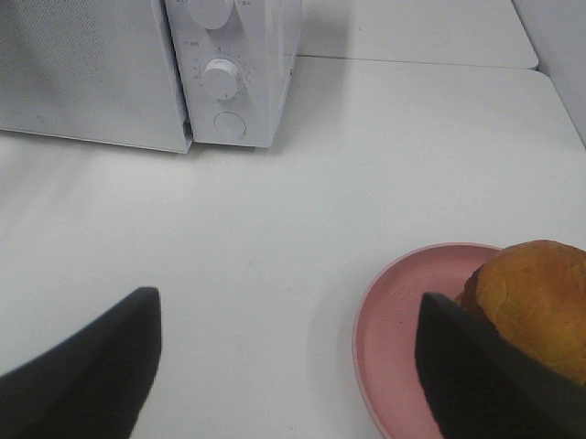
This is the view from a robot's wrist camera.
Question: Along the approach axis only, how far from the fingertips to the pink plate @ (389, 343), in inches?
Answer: Approx. 8 in

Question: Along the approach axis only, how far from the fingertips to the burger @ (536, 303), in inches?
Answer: Approx. 5 in

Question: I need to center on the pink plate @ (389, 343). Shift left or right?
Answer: Right

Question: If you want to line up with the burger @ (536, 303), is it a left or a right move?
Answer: Right

